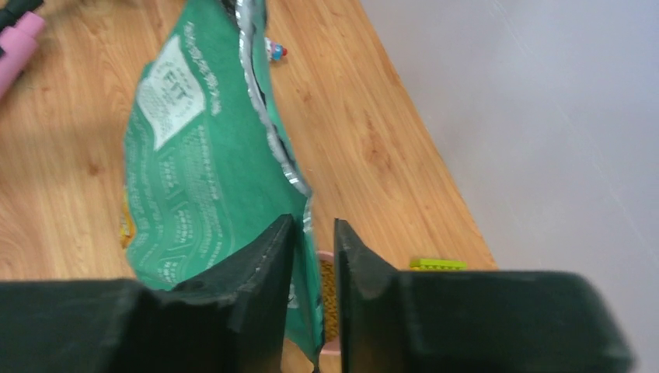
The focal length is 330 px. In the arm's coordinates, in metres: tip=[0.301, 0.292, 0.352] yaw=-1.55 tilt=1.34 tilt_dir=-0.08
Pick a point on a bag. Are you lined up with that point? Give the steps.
Bag: at (211, 188)
Spot straight below the gripper: (312, 224)
Error right in the picture ≈ -0.041 m
Error up in the picture ≈ 0.036 m
Picture right, in the arm's axes = (cos(yaw), sin(yaw)) = (cos(-1.55), sin(-1.55)) = (0.021, -1.000)
Picture up, in the arm's axes = (-sin(yaw), cos(yaw)) = (1.000, 0.021)
Move = error right · picture right + error up · picture up = -0.041 · (0.021, -1.000) + 0.036 · (1.000, 0.021) = (0.035, 0.042) m
Target = tip + move = (0.301, 0.292) + (0.035, 0.042) = (0.336, 0.334) m
Distance to move = √(0.035² + 0.042²) = 0.055 m
Lined up (within 0.02 m)? 0.055 ≥ 0.02, so no
